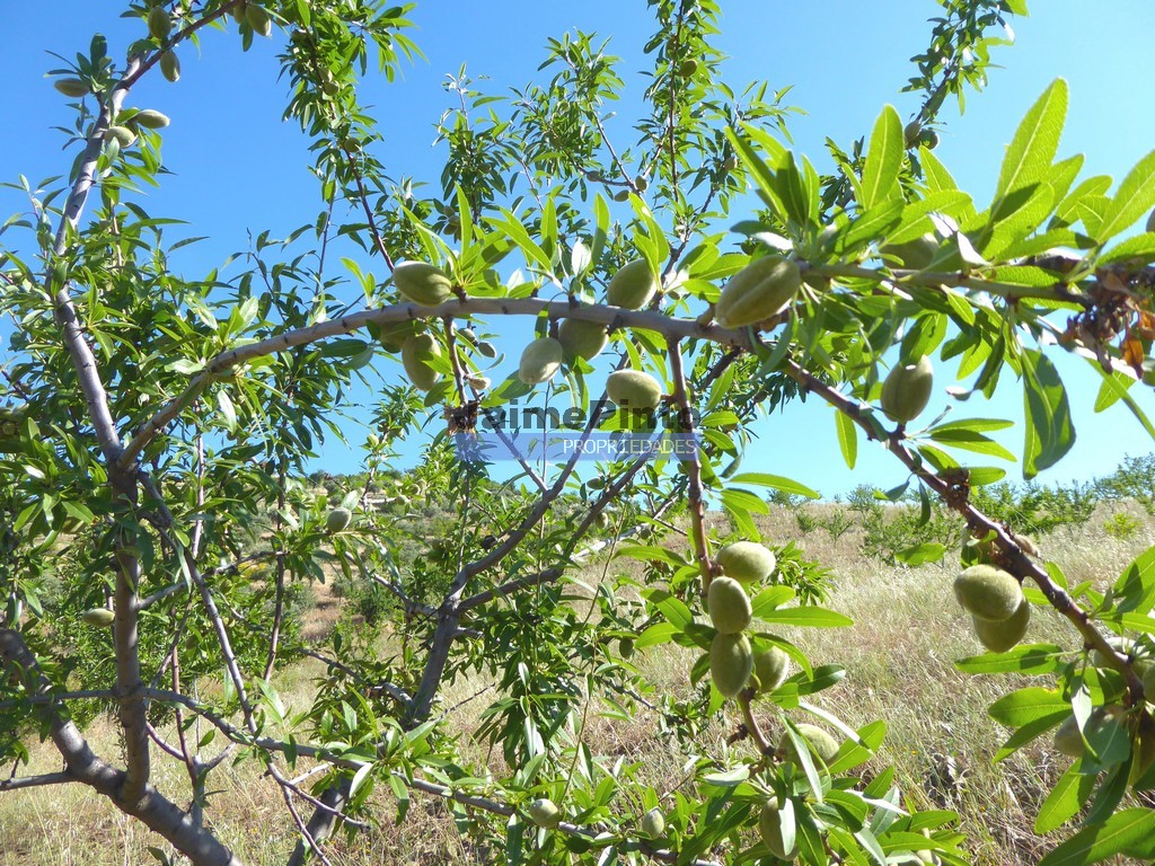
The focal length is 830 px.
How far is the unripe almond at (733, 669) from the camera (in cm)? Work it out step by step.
Endpoints: (731, 634), (731, 698)
Physical span ≈ 4.2 cm
Span in pixels = 698 - 634 = 64 px
Distance = focal length * physical span / span in pixels = 830 * 4.2 / 64 = 54.5 cm
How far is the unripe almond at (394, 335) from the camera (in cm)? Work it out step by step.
Endpoints: (377, 331), (416, 331)
Physical span ≈ 2.7 cm
Span in pixels = 416 - 377 = 39 px
Distance = focal length * physical span / span in pixels = 830 * 2.7 / 39 = 57.5 cm
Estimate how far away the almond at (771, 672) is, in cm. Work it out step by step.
Endpoints: (771, 647), (771, 691)
Physical span ≈ 3.1 cm
Span in pixels = 691 - 647 = 44 px
Distance = focal length * physical span / span in pixels = 830 * 3.1 / 44 = 58.5 cm
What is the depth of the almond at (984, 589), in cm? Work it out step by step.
Endpoints: (954, 592), (1022, 592)
Physical span ≈ 4.0 cm
Span in pixels = 1022 - 954 = 68 px
Distance = focal length * physical span / span in pixels = 830 * 4.0 / 68 = 48.8 cm
